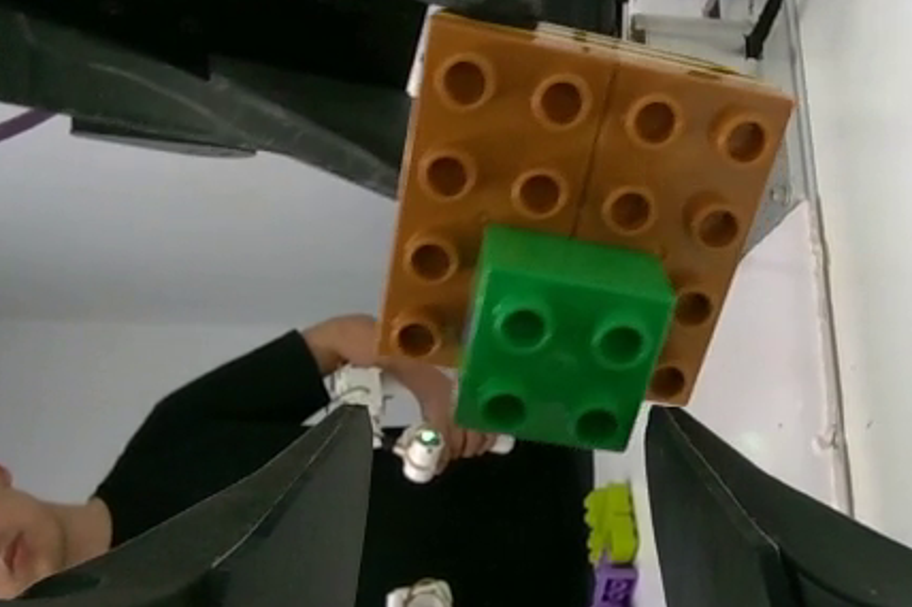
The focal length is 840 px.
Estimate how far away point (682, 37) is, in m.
0.472
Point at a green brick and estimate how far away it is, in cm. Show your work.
Position in the image: (563, 331)
Edge pixels: (544, 442), (585, 241)
Apparent span = √((585 - 544)² + (442 - 241)²) = 205 px
Real span ≈ 3.5 cm
Depth = focal length × real span / apparent span = 840 × 3.5 / 205 = 14.3 cm
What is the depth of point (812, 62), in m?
0.441
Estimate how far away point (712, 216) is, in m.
0.146
